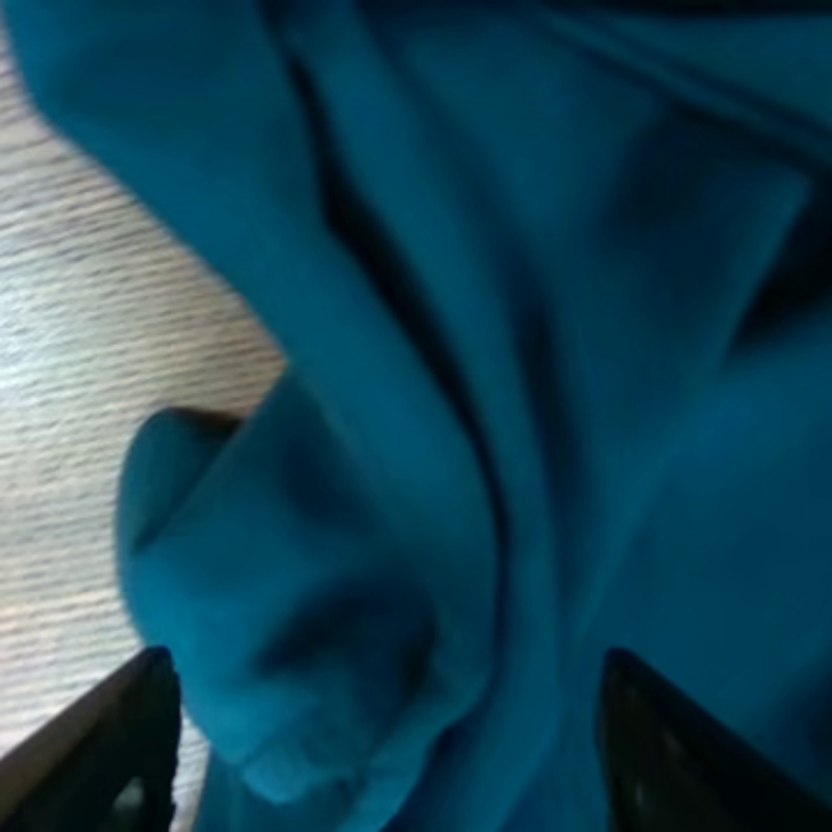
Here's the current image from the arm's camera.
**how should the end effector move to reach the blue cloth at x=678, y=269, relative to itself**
right by 54mm, up by 35mm, forward by 68mm

